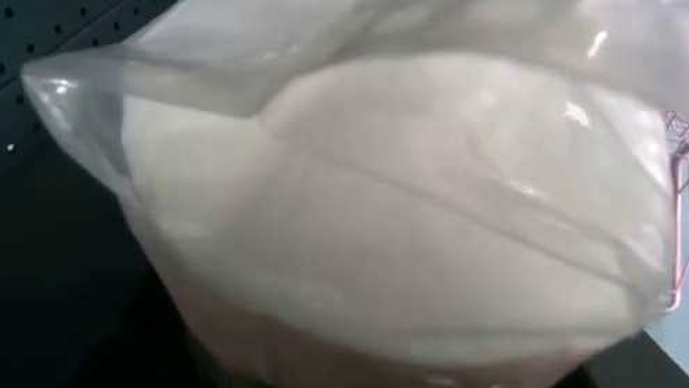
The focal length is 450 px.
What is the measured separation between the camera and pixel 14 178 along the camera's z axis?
0.30m

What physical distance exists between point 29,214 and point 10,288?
5.5cm

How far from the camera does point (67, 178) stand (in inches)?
12.25

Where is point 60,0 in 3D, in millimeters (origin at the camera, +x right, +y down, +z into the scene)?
(-197, -134, 307)

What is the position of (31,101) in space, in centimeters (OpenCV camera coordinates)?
(-21.6, -6.4, 30.2)

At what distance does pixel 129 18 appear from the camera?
1.186ft

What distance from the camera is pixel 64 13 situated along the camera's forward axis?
0.31m

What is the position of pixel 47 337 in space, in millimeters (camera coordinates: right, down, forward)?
(-168, 81, 243)

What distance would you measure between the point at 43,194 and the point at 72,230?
3.9 cm

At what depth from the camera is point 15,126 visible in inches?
11.73

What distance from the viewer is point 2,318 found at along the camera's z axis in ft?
0.81

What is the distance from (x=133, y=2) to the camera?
36.2 centimetres

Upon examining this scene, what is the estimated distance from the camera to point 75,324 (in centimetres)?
24.9

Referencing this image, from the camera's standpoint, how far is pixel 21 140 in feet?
1.00
